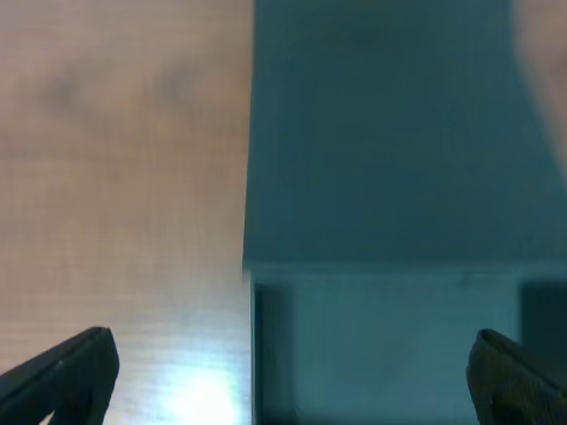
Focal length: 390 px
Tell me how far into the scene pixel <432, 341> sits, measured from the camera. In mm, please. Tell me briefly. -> The depth of pixel <432, 341> is 284 millimetres.
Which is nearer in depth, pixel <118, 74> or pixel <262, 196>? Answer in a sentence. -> Of pixel <118, 74> and pixel <262, 196>, the shallower in depth is pixel <262, 196>.
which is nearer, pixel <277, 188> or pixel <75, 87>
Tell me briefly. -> Depth-wise, of pixel <277, 188> and pixel <75, 87>, the nearer is pixel <277, 188>.
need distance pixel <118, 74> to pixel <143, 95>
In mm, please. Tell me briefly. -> The distance of pixel <118, 74> from pixel <143, 95> is about 25 millimetres.
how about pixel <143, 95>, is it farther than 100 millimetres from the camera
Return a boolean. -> True
